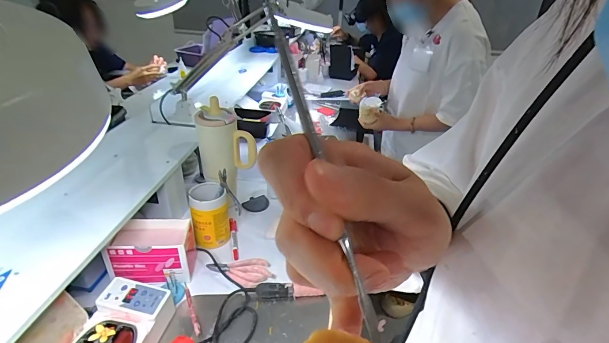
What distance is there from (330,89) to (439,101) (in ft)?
2.554

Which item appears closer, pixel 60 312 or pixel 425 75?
pixel 60 312

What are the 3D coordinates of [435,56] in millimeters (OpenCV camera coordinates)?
(386, -340, 1016)

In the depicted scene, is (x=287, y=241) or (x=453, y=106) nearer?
(x=287, y=241)

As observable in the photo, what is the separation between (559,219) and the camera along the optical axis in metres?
0.190

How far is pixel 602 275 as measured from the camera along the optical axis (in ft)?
0.541

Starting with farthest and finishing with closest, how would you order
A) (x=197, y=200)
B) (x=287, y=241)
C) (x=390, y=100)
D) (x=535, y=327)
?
(x=390, y=100)
(x=197, y=200)
(x=535, y=327)
(x=287, y=241)

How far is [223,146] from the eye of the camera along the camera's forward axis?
0.814m

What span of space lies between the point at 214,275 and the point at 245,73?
0.974 metres

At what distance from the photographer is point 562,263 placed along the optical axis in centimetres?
18.1

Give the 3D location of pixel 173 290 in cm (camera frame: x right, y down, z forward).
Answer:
(-26.3, 23.7, 68.8)

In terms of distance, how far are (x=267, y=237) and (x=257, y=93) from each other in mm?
862

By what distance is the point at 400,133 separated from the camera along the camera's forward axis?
44.35 inches

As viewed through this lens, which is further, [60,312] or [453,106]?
[453,106]

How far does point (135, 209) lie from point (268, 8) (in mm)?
854

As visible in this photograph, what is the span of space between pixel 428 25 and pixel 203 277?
1072 mm

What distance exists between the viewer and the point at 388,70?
86.14 inches

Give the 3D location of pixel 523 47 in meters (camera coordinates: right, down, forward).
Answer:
(0.170, -0.097, 0.267)

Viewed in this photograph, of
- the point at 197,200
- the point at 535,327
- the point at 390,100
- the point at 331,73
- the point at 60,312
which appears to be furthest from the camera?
the point at 331,73

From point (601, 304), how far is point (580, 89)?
0.124 meters

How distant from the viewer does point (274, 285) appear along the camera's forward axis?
2.255 feet

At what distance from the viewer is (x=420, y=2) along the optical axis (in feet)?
3.674

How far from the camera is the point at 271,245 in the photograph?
2.627 feet
